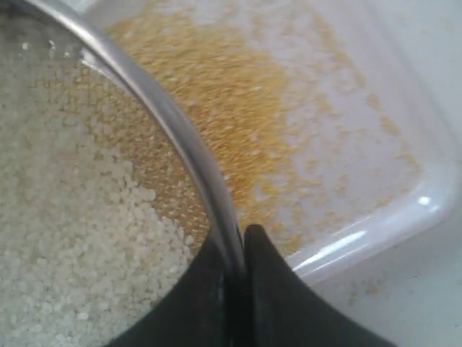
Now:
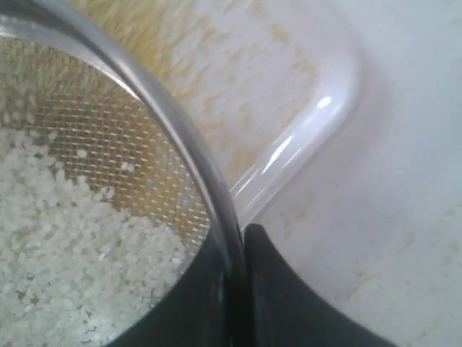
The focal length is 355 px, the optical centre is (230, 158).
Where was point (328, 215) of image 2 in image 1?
[392, 300]
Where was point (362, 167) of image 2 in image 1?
[441, 267]
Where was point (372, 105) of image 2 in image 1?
out of view
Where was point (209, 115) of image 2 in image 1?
[312, 174]
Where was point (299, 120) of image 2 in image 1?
[395, 205]
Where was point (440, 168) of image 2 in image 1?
out of view
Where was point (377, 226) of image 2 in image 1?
[436, 327]
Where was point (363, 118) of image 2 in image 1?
[457, 223]
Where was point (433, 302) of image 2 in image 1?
out of view
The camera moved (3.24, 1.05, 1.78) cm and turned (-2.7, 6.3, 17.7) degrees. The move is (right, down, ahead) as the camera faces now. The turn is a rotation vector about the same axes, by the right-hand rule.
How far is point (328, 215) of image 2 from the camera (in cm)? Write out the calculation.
Same point in image 1: (392, 300)
Lens distortion: small
Corrected for the turn = (392, 300) rotated by (2.7, -6.3, -17.7) degrees = (376, 229)
Shift in x = 376 - 328 = 48 px
Pixels from centre = 376 - 230 = 146 px
Depth = (focal length * move right - pixels from centre * move ahead) / shift = (355 * 3.24 - 146 * 1.78) / 48 = (1150.2 - 259.88) / 48 = 890.32 / 48 = 18.5 cm
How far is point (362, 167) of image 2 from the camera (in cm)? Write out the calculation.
Same point in image 1: (441, 267)
Lens distortion: small
Corrected for the turn = (441, 267) rotated by (2.7, -6.3, -17.7) degrees = (409, 185)
Shift in x = 409 - 362 = 47 px
Pixels from centre = 409 - 230 = 179 px
Depth = (focal length * move right - pixels from centre * move ahead) / shift = (355 * 3.24 - 179 * 1.78) / 47 = (1150.2 - 318.62) / 47 = 831.58 / 47 = 17.7 cm
